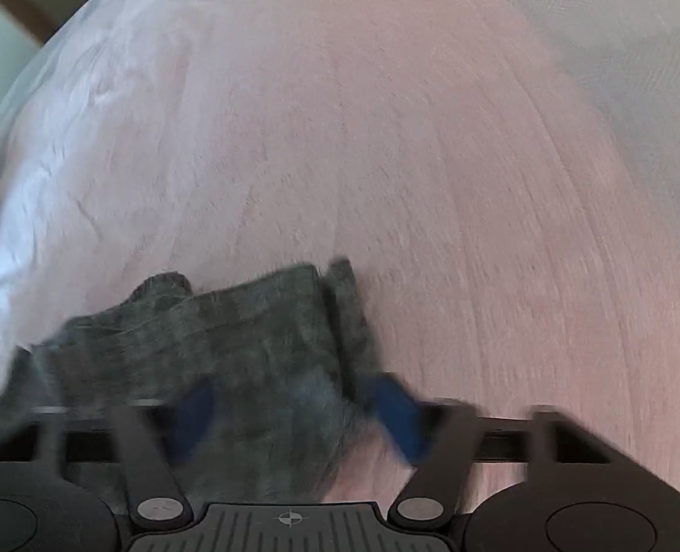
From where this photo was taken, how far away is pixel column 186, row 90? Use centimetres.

40.8 centimetres.

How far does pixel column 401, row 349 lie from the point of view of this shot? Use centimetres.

20.3 centimetres.

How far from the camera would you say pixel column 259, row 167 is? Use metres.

0.307 metres.

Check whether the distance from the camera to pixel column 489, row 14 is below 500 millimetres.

Yes.

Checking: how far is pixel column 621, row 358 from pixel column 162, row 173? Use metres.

0.363 metres.

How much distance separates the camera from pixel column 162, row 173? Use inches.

14.2 inches.

